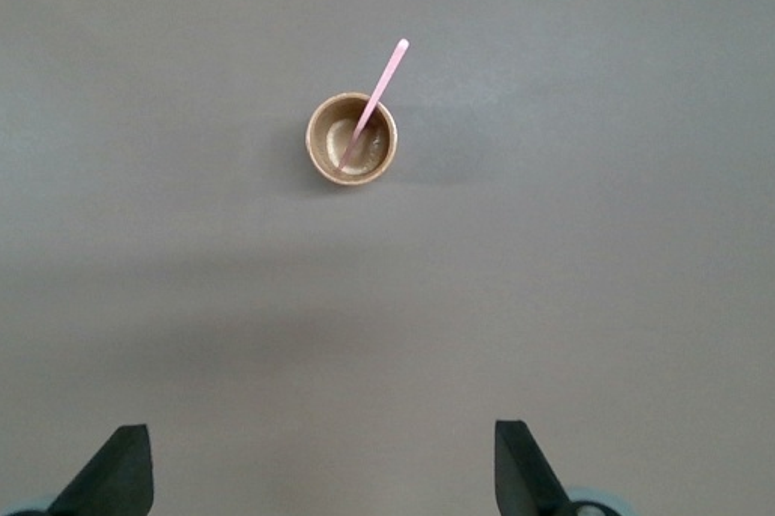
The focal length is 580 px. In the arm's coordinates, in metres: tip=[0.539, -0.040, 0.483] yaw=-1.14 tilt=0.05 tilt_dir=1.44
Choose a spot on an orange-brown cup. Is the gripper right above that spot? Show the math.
Orange-brown cup: pixel (354, 142)
Going straight down, the gripper lands at: (367, 235)
Error right in the image ≈ -0.010 m
Error up in the image ≈ 0.100 m
Image right, in the arm's axes = (cos(yaw), sin(yaw)) = (cos(-1.14), sin(-1.14)) = (0.418, -0.909)
Image up, in the arm's axes = (-sin(yaw), cos(yaw)) = (0.909, 0.418)
Move = error right × image right + error up × image up = -0.010 × (0.418, -0.909) + 0.100 × (0.909, 0.418) = (0.087, 0.051) m
New position = tip + move = (0.539, -0.040) + (0.087, 0.051) = (0.626, 0.011) m
Distance to move = √(0.087² + 0.051²) = 0.101 m
Lined up (within 0.02 m)? 0.101 ≥ 0.02, so no
